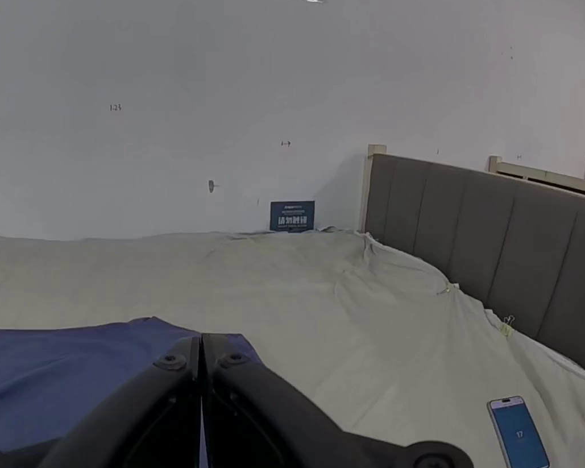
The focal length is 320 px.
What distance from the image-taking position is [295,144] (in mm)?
1155

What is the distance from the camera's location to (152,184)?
1.030 metres

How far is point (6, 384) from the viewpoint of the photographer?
1.013 ft

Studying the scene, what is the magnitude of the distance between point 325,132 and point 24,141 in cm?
112.1

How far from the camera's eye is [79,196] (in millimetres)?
954

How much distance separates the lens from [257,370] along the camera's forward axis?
0.084 meters

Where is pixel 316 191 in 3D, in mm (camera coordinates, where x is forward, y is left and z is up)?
(1238, -96, 158)

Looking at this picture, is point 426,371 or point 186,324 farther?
point 186,324

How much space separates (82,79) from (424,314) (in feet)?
3.978

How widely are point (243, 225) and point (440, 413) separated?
91.9 centimetres

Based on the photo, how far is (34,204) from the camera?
90.3 centimetres

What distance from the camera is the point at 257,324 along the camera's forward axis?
2.016ft

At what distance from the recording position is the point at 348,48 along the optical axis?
1109 mm

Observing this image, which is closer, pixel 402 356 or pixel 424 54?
pixel 402 356

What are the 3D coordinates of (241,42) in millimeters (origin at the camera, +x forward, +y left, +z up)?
(982, 147, 660)

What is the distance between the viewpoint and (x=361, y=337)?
59.4 centimetres

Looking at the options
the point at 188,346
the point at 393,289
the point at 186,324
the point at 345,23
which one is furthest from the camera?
the point at 345,23

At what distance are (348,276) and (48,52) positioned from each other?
120.4 cm

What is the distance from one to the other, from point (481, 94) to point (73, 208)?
1.892 meters

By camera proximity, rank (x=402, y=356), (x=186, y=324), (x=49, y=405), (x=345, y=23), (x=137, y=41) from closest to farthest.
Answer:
(x=49, y=405)
(x=402, y=356)
(x=186, y=324)
(x=137, y=41)
(x=345, y=23)

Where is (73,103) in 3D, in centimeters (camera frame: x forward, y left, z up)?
(85.2, 72.6, 44.3)

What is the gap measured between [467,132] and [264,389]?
1.667 metres

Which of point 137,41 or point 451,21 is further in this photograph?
point 451,21
